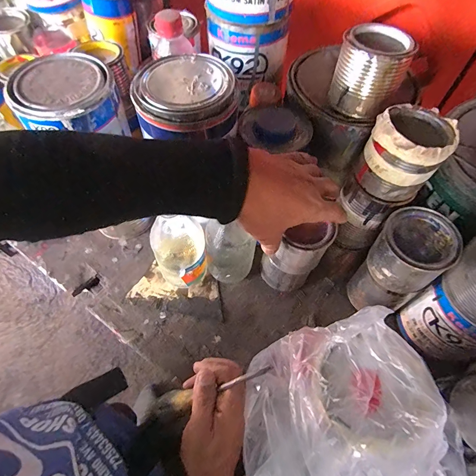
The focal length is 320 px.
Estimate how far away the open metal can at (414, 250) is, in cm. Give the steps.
Edges: (437, 212), (391, 292)
True span ≈ 10.3 cm
Span in the image = √((437 - 391)² + (292 - 212)²) = 92 px
Distance from the camera = focal length · true span / span in the image = 320 · 10.3 / 92 = 35.8 cm
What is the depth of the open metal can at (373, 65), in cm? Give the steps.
Edges: (385, 24), (354, 118)
True span ≈ 10.7 cm
Span in the image = √((385 - 354)² + (118 - 24)²) = 99 px
Distance from the camera = focal length · true span / span in the image = 320 · 10.7 / 99 = 34.6 cm
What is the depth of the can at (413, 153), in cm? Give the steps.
Edges: (428, 109), (385, 202)
True span ≈ 10.5 cm
Span in the image = √((428 - 385)² + (202 - 109)²) = 102 px
Distance from the camera = focal length · true span / span in the image = 320 · 10.5 / 102 = 32.9 cm
